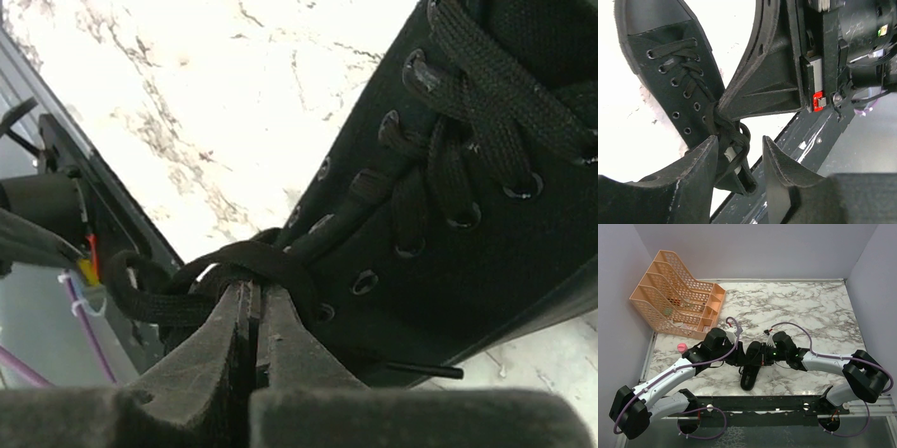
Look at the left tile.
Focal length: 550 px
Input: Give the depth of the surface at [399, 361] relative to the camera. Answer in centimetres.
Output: 16.5 centimetres
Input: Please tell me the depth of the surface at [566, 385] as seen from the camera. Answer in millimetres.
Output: 168 millimetres
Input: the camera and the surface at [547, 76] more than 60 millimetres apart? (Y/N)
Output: Y
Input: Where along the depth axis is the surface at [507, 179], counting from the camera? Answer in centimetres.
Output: 12.2 centimetres
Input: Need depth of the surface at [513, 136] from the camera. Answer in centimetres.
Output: 11.7 centimetres
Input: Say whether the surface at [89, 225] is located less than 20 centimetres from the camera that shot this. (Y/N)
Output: N
